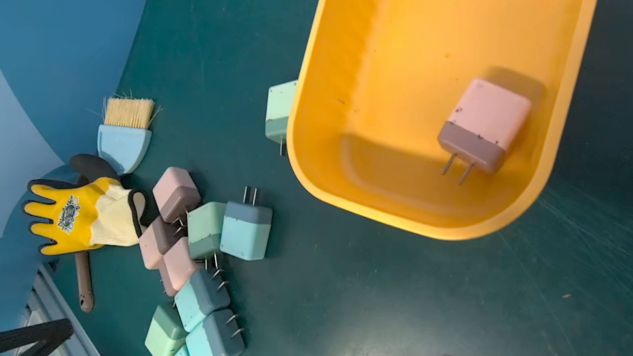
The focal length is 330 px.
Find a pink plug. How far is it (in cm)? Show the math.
Position in the image: (484, 126)
Endpoints: (450, 115), (508, 149)
Size in the image = sqrt((508 - 450)^2 + (149 - 115)^2) = 67 px
Real size: about 4.1 cm
Distance from the camera = focal length * real size / size in the image = 330 * 4.1 / 67 = 20.2 cm
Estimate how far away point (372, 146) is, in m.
0.272
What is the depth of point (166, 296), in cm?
37.7
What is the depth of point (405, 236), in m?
0.252
